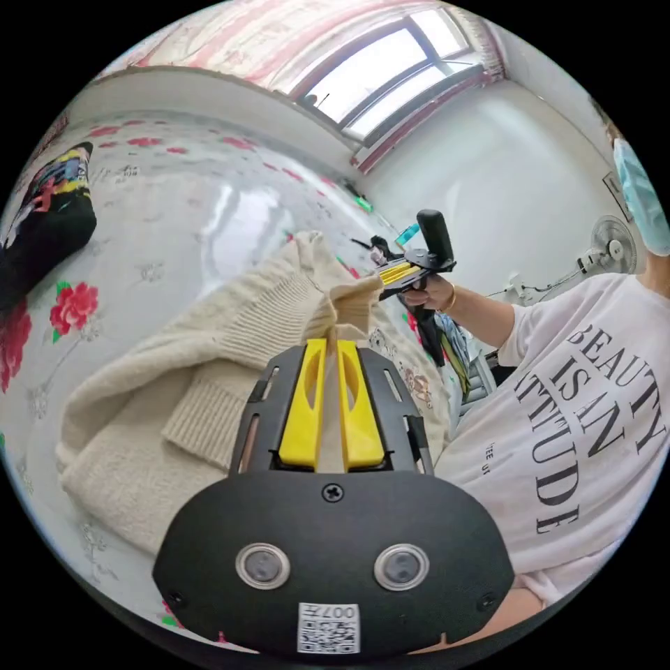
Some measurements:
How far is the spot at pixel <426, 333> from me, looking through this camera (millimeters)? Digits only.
705
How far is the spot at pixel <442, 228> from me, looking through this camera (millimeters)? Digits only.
270
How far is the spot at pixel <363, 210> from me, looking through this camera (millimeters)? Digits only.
1449
